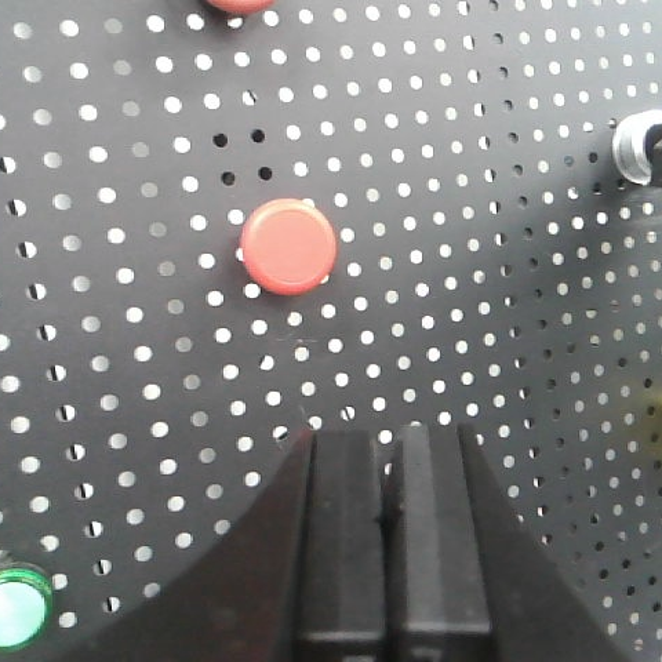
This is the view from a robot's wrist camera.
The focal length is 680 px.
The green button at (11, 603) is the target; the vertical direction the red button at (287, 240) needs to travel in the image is down.
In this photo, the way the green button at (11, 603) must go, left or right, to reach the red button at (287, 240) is right.
